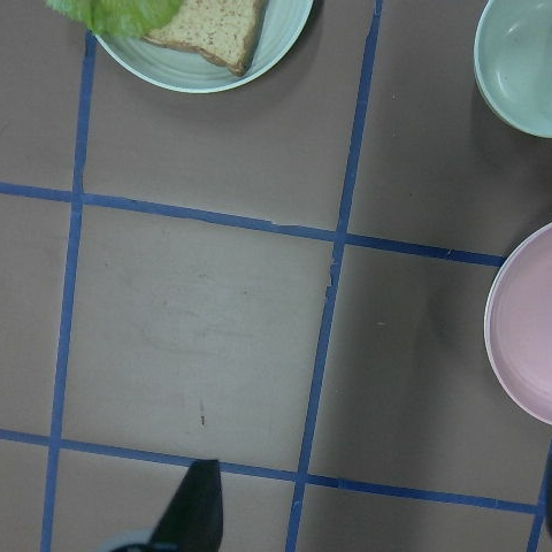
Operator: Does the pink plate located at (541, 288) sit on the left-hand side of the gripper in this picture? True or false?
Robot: False.
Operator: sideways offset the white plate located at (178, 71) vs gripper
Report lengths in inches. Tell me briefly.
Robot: 6.0 inches left.
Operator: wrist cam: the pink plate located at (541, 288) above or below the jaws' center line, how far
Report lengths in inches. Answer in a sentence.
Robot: Offset is 0.5 inches up.
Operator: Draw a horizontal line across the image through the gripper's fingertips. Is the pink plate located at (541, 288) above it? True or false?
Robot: True.
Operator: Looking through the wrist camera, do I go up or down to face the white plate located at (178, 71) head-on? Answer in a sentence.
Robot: Move up in the image.
